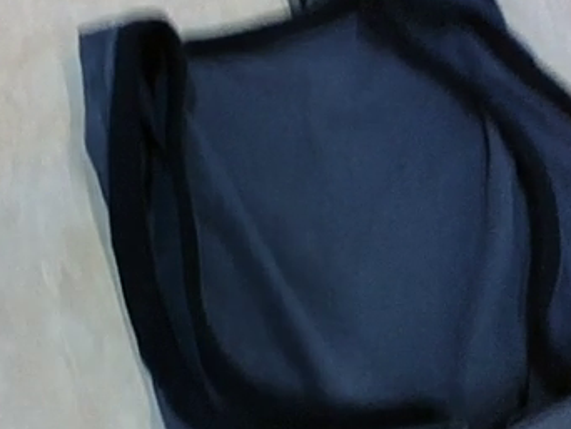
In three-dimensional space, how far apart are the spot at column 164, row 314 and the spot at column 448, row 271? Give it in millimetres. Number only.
123
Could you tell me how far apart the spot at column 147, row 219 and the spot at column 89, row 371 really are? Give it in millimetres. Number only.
74
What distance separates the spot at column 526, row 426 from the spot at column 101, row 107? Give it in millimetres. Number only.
234
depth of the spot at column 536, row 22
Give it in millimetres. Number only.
287
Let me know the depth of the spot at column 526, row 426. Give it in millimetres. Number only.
205
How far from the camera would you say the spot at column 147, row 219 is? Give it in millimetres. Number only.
241
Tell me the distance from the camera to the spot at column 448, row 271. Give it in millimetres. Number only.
240
